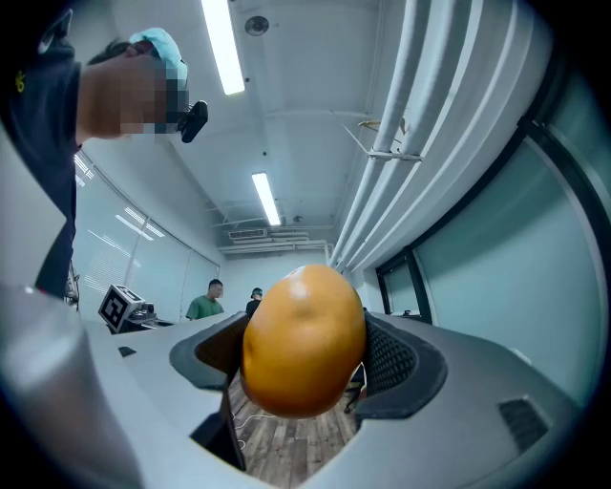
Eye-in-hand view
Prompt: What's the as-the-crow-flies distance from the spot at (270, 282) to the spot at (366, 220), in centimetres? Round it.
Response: About 290cm.

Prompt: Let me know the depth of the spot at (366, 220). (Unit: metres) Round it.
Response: Approximately 1.49m.

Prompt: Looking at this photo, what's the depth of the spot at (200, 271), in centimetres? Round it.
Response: The spot at (200, 271) sits about 272cm away.

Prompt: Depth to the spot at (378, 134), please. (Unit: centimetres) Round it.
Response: I'd say 70cm.

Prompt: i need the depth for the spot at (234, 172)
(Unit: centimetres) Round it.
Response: Its depth is about 232cm.

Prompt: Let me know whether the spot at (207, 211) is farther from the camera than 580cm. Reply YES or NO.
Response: NO

